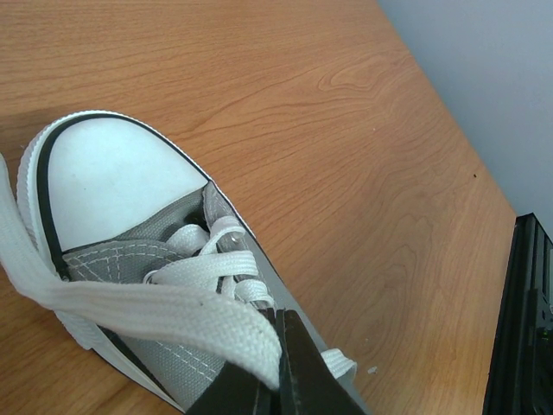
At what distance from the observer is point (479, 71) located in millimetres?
569

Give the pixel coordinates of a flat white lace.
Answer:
(147, 311)

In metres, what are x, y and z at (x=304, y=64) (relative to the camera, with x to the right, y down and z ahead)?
(0.031, -0.144, 0.334)

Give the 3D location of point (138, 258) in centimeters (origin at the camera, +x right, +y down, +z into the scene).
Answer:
(-4.9, 1.8, 12.2)

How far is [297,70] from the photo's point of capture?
32.2cm

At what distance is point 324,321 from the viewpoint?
8.68 inches

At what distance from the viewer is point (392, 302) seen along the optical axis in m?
0.27

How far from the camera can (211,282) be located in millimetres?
122

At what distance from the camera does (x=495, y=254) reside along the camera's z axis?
0.44 m

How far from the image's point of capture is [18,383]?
122 millimetres

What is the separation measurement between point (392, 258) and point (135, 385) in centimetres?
22.6

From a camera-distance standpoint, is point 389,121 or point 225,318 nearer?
point 225,318

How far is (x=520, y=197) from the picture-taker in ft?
2.00

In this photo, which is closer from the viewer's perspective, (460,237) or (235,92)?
(235,92)

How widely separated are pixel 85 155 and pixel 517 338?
46.3 cm

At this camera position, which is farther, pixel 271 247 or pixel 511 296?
pixel 511 296

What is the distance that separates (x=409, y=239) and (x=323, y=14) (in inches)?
11.34
